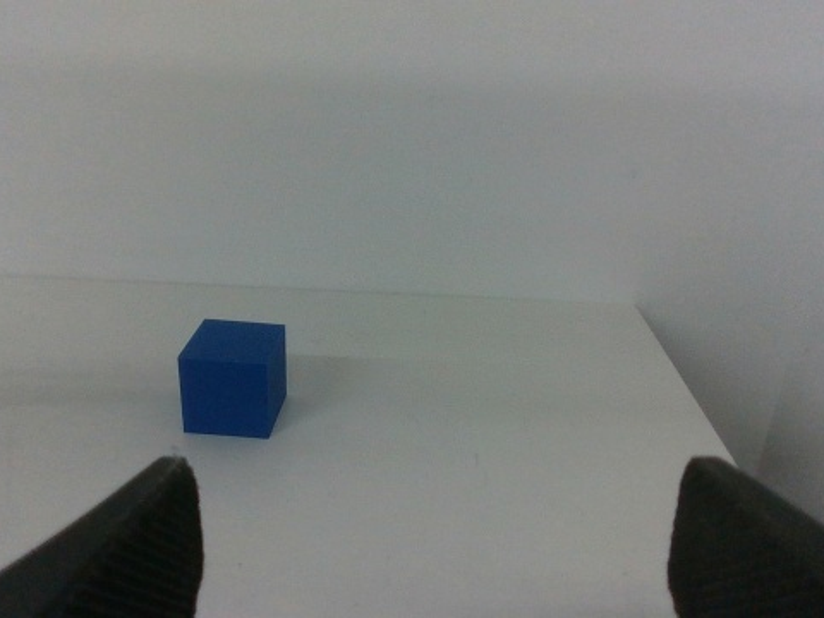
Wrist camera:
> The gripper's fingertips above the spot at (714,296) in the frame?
No
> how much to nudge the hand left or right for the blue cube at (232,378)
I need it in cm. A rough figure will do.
Left 10 centimeters
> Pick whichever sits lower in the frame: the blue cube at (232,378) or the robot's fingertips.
The robot's fingertips
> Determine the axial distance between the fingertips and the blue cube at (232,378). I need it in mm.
293 millimeters
